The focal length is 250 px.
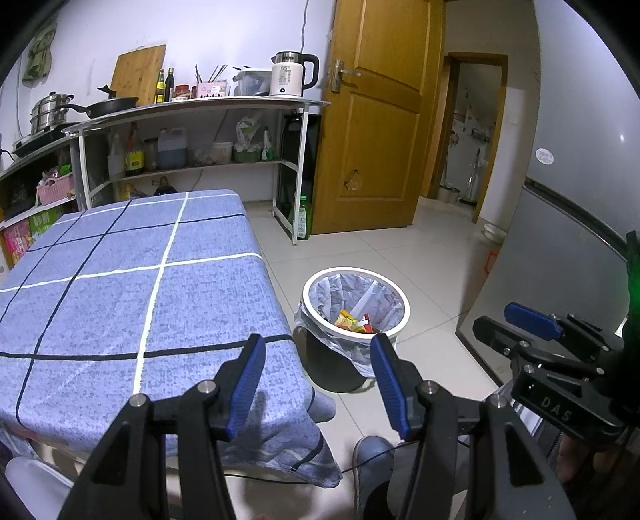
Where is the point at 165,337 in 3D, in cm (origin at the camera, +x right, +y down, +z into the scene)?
(-14.6, 6.1, 20.0)

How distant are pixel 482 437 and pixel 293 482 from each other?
1.771 ft

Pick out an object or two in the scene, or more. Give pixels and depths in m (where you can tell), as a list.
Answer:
- wooden door (380, 112): 1.102 m
- white-rimmed trash bin (390, 326)
- metal shelf (301, 143): 0.975 m
- blue checked cloth (120, 288): 0.244 m

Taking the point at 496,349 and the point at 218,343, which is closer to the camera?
the point at 496,349

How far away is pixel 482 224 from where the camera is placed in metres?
2.07

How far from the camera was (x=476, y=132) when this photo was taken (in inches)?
98.22

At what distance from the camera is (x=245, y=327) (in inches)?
9.04

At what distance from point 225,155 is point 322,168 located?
516mm

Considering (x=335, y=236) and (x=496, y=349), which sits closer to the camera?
(x=496, y=349)

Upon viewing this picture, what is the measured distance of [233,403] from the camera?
71 millimetres

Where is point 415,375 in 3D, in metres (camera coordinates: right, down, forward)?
(0.038, 0.039, 0.085)

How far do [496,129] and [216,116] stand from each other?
242.6 cm

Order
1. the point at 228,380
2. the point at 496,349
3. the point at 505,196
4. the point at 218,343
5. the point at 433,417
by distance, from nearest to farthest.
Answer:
the point at 433,417 < the point at 228,380 < the point at 496,349 < the point at 218,343 < the point at 505,196

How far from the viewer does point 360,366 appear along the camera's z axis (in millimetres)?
494

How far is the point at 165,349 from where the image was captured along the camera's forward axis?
0.19m

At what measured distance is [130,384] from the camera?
148mm

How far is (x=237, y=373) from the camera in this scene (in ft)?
0.28

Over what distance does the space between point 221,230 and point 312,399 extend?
32.4cm
